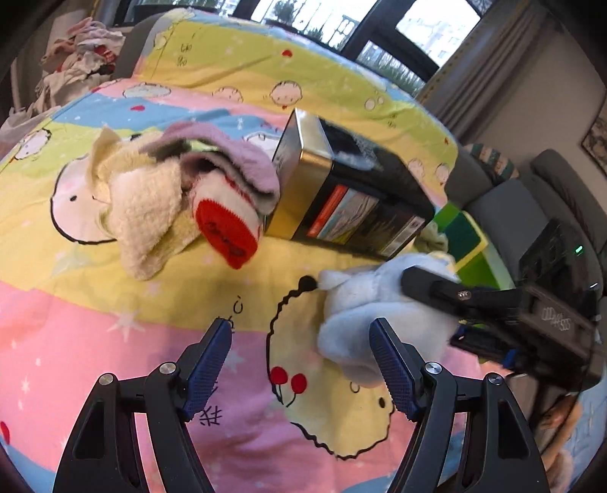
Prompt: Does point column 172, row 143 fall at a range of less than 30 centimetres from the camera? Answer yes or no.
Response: Yes.

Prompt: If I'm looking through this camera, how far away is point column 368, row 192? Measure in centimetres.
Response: Its depth is about 17.7 centimetres.

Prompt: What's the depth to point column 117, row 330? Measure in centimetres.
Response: Roughly 11.2 centimetres from the viewpoint.

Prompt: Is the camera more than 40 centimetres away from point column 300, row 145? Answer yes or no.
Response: No.

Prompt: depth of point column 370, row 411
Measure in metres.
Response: Roughly 0.148 metres from the viewpoint.

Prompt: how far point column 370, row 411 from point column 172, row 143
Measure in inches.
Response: It's about 9.4 inches.

